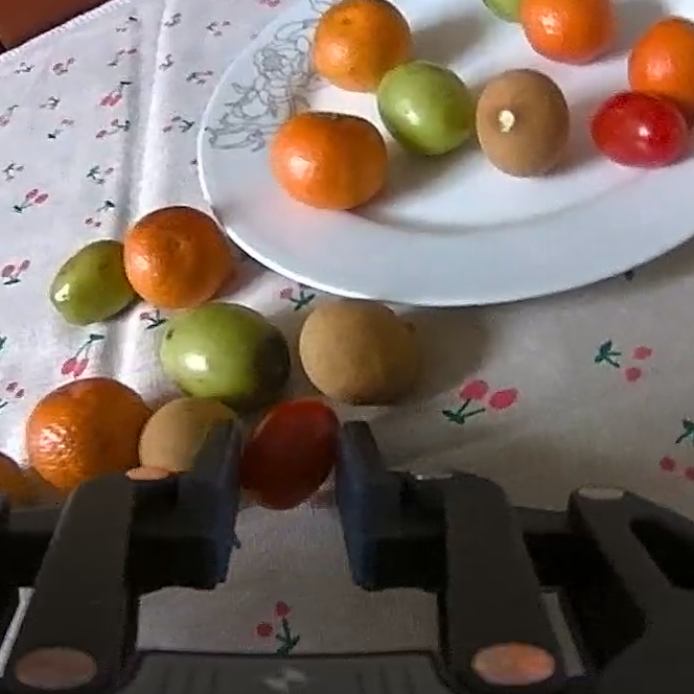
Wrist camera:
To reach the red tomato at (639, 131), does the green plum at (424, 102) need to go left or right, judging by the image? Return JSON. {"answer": "right"}
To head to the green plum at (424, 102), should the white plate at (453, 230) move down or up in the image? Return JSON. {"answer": "up"}
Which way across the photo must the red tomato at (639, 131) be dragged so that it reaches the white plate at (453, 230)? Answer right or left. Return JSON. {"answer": "left"}
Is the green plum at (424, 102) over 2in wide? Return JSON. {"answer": false}
